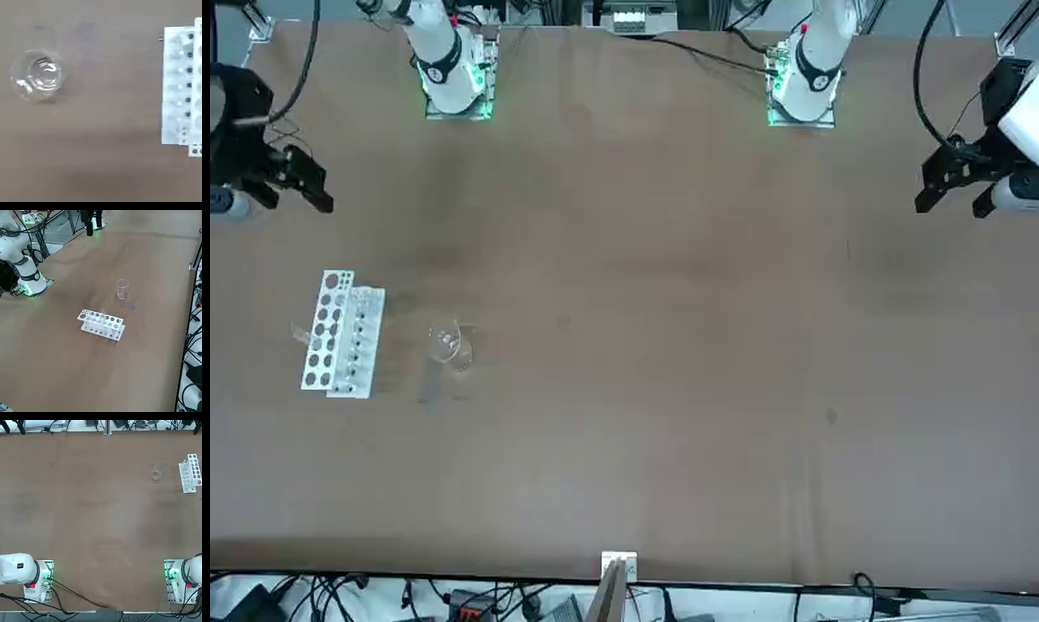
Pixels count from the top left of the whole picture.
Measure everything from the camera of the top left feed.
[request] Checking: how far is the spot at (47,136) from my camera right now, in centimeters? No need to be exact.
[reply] Roughly 59 centimeters
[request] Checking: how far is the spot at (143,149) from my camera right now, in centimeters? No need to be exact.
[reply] Roughly 59 centimeters
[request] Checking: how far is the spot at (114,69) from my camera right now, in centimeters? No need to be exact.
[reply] Roughly 58 centimeters
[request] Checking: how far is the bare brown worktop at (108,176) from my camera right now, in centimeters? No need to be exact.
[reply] Roughly 59 centimeters
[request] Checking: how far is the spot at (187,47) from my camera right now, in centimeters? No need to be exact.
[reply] Roughly 56 centimeters
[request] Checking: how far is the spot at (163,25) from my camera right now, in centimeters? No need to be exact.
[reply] Roughly 57 centimeters
